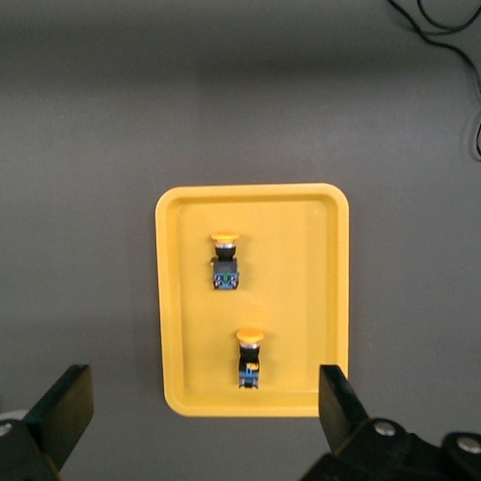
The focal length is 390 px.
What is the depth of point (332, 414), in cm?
12.9
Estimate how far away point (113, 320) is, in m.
0.593
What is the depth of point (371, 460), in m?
0.090
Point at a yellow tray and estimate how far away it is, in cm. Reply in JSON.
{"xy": [293, 225], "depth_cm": 55.9}
